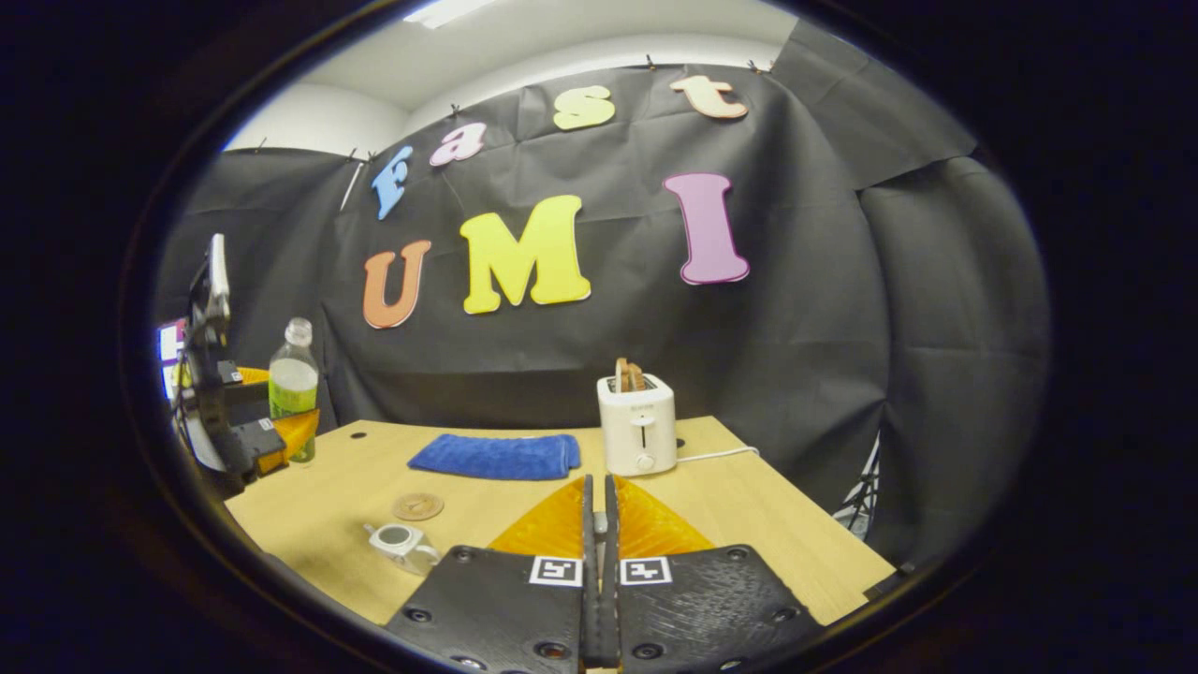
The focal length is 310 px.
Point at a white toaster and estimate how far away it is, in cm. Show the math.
Location: (634, 410)
Edge pixels: (602, 428), (674, 420)
Size in pixels = sqrt((674 - 602)^2 + (428 - 420)^2) = 72 px
Physical size: about 11.1 cm
Distance = focal length * physical size / size in pixels = 310 * 11.1 / 72 = 47.8 cm
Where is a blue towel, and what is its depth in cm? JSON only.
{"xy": [475, 457], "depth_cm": 58.0}
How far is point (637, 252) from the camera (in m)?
0.604
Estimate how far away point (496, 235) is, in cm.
69.6
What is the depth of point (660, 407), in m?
0.437
